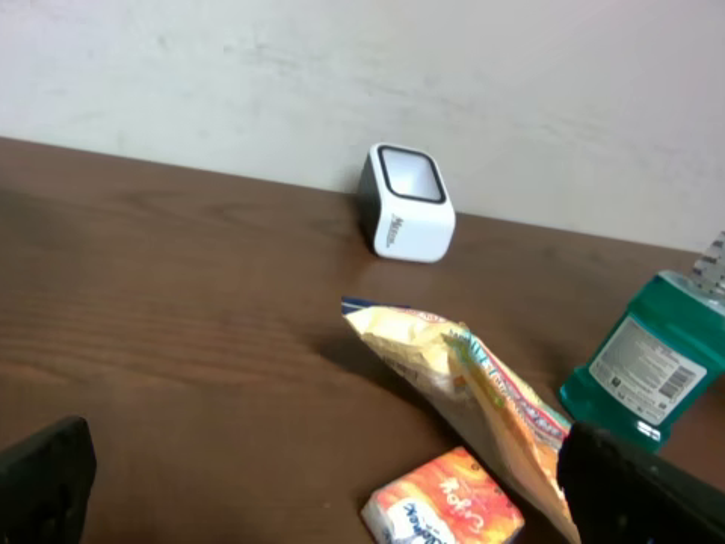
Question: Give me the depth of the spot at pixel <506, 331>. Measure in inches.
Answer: Its depth is about 19.0 inches.

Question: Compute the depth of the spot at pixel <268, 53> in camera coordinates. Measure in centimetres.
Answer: About 51.8 centimetres.

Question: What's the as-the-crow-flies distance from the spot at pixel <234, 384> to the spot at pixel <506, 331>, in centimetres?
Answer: Approximately 27.6 centimetres.

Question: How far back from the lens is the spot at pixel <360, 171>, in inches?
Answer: About 24.4 inches.

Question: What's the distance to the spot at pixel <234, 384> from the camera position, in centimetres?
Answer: Looks like 31.9 centimetres.

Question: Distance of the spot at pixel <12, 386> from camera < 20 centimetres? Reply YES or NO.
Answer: NO

